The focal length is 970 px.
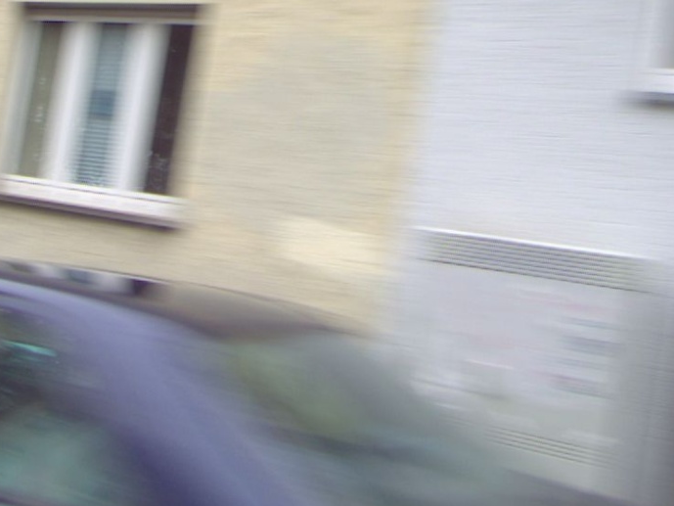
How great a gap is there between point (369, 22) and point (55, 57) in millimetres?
2953

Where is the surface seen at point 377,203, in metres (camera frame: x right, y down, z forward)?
(0.25, -0.33, 6.59)

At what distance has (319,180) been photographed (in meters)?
6.74

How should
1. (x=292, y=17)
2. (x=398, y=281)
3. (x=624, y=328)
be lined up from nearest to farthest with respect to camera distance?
(x=624, y=328), (x=398, y=281), (x=292, y=17)

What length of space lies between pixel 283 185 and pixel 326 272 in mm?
678

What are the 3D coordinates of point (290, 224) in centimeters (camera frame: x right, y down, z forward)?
(-34, -19, 680)

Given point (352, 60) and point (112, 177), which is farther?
point (112, 177)

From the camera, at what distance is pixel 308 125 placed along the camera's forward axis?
268 inches

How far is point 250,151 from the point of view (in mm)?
6975

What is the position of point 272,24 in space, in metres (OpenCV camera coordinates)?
(-0.48, -1.59, 6.97)

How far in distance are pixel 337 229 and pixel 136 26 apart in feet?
8.52

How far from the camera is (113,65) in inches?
307

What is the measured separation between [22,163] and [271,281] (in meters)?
2.76

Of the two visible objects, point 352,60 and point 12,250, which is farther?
point 12,250

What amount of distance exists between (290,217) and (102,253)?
1622mm

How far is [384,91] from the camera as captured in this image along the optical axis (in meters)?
6.59

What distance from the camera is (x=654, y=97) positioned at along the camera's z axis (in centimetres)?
592

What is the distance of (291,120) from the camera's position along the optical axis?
6852mm

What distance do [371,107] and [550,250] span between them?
1.69 metres

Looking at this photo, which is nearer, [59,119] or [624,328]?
[624,328]

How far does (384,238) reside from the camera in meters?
6.51

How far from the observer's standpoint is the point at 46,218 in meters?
7.61

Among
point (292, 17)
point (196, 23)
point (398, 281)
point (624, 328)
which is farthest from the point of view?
point (196, 23)
